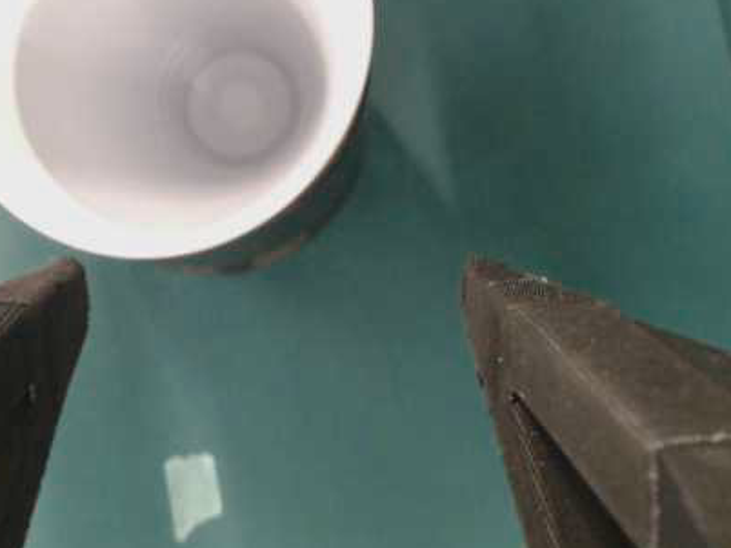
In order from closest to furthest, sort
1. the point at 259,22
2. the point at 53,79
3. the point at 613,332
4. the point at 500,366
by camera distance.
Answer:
the point at 613,332
the point at 500,366
the point at 53,79
the point at 259,22

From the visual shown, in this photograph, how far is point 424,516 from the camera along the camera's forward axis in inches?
11.23

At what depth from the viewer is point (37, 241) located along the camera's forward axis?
0.30 meters

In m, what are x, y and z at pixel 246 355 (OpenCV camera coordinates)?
(-0.029, 0.020, 0.291)

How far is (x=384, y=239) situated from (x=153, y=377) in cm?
6.7

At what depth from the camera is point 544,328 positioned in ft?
0.39

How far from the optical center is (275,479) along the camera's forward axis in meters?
0.29

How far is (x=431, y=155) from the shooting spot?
0.30 m

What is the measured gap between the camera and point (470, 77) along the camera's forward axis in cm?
30.3

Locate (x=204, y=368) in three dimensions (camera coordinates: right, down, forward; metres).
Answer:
(-0.040, 0.023, 0.290)

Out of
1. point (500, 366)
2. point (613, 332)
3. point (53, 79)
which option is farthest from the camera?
point (53, 79)

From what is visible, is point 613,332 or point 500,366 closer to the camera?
point 613,332

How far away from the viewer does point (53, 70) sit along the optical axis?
0.783ft

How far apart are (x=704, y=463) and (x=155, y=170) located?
0.19 meters

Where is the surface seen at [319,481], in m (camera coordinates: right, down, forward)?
(-0.011, 0.050, 0.286)

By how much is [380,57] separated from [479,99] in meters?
0.03

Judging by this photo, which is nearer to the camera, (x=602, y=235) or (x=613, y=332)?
(x=613, y=332)

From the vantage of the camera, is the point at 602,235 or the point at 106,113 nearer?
the point at 106,113

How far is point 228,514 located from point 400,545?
0.138ft

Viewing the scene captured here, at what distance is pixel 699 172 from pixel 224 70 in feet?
0.40

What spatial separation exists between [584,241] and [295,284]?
72 mm

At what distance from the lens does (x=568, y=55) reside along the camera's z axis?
30.4cm

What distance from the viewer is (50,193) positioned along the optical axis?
21.9 cm
